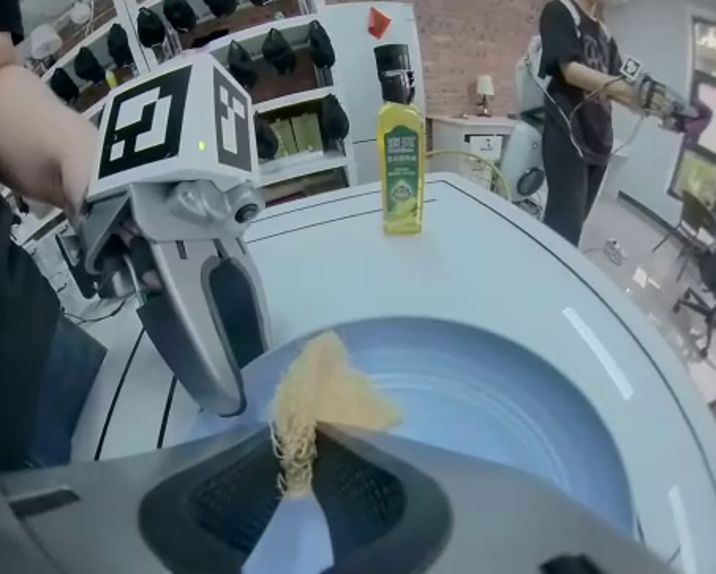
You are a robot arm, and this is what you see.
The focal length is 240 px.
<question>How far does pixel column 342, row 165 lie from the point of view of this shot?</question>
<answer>Its depth is about 146.5 centimetres.</answer>
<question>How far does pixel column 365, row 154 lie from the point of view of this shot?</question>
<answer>Its depth is about 152.1 centimetres.</answer>
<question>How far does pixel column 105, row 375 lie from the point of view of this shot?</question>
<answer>Its depth is about 15.7 centimetres.</answer>
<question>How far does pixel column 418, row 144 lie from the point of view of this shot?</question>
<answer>Its depth is about 23.5 centimetres.</answer>
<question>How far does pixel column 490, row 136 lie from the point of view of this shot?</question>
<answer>Its depth is about 163.5 centimetres.</answer>
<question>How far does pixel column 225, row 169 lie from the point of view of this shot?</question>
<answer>Its depth is about 10.5 centimetres.</answer>
